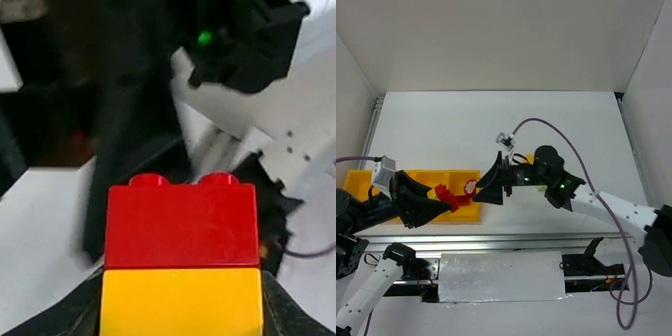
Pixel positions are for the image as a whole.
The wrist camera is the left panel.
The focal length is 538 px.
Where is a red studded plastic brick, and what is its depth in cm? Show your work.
Position in the image: (183, 227)
Endpoints: (106, 222), (256, 220)
Apparent span = sqrt((256 - 106)**2 + (222 - 220)**2) = 150 px
Real span ~ 3.2 cm
Distance from the camera = focal length * real span / apparent span = 538 * 3.2 / 150 = 11.5 cm
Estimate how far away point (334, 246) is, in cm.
82.4
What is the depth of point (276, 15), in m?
0.360
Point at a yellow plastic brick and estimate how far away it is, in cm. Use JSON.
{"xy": [183, 316], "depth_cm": 10.5}
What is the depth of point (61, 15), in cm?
25.2
